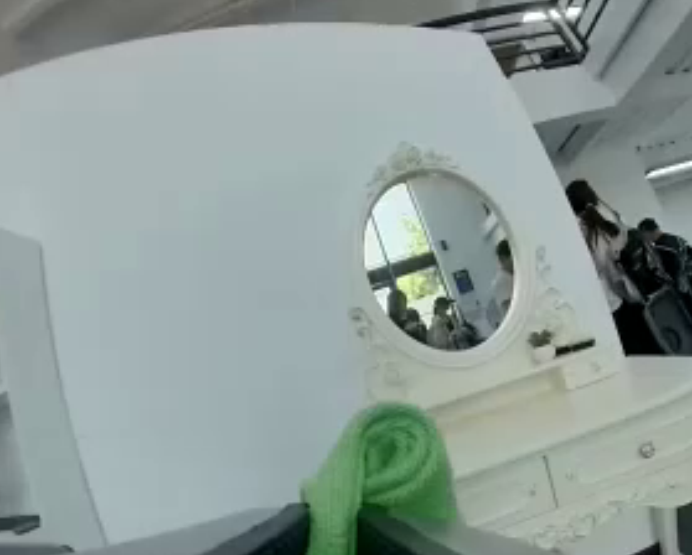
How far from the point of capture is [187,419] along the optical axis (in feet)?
3.888

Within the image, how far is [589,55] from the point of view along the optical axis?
10.969 feet

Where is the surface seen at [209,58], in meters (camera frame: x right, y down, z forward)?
(-0.608, -1.008, 1.540)

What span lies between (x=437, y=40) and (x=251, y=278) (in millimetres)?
1202

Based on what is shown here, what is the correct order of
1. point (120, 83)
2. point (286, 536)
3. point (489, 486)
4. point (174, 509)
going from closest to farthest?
point (286, 536) → point (489, 486) → point (174, 509) → point (120, 83)

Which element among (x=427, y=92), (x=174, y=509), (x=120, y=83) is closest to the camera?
(x=174, y=509)

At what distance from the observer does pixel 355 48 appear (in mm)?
1433

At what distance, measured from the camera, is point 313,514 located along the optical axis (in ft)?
0.312

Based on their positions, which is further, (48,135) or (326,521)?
(48,135)

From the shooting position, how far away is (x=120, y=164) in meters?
1.473

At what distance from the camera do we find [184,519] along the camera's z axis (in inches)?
43.45

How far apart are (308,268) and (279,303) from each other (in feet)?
0.502

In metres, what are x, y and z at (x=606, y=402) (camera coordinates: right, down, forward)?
(0.597, 0.273, 0.728)

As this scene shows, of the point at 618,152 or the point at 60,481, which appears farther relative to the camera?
the point at 618,152

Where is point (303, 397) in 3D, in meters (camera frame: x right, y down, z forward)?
(-0.135, 0.384, 1.151)

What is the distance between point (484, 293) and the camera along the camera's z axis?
1.166 meters

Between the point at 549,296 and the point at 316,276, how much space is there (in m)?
0.744

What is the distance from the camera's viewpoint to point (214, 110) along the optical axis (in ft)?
4.783

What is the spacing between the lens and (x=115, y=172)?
1469mm

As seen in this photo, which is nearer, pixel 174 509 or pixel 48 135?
pixel 174 509

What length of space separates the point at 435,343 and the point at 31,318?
1547 mm

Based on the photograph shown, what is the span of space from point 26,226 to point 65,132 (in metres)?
0.515

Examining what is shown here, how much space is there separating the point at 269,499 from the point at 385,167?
116.4cm
